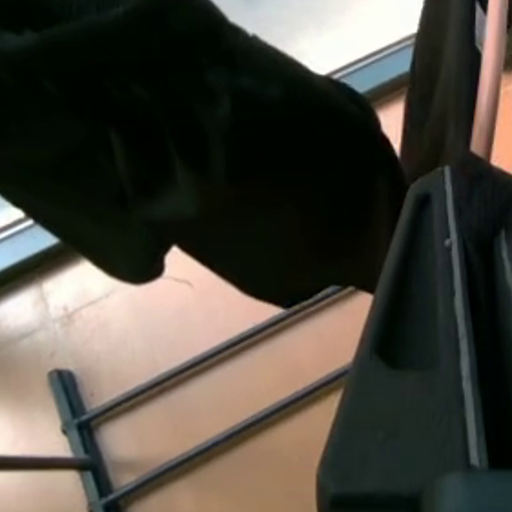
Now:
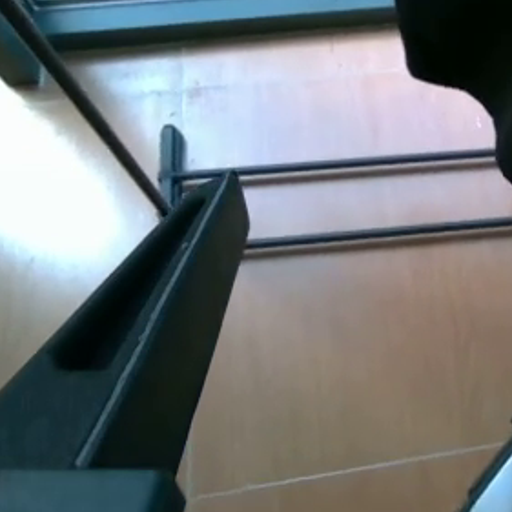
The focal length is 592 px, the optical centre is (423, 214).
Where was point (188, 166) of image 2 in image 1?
[90, 404]
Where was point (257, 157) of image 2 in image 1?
[158, 364]
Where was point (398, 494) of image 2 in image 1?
out of view
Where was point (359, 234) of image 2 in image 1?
[284, 400]
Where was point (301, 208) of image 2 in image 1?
[218, 397]
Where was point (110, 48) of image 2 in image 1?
out of view
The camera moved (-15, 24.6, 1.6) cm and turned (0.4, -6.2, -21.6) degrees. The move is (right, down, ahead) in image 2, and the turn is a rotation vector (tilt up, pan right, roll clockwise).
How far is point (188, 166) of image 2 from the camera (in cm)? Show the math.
In image 1: (90, 404)
Lens distortion: small
With the camera's turn undone = (90, 404) rotated by (-0.4, 6.2, 21.6) degrees = (125, 281)
Parallax in y = 281 − 166 = 115 px
Pixels from centre = 281 − 214 = 67 px
Depth = (focal length × move down − pixels from centre × move ahead) / parallax = (592 × 24.6 − 67 × 1.6) / 115 = (14563.2 − 107.2) / 115 = 14456 / 115 = 125.7 cm
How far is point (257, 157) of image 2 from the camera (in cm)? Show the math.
In image 1: (158, 364)
Lens distortion: small
With the camera's turn undone = (158, 364) rotated by (-0.4, 6.2, 21.6) degrees = (195, 270)
Parallax in y = 270 − 157 = 113 px
Pixels from centre = 270 − 214 = 56 px
Depth = (focal length × move down − pixels from centre × move ahead) / parallax = (592 × 24.6 − 56 × 1.6) / 113 = (14563.2 − 89.6) / 113 = 14473.6 / 113 = 128.1 cm
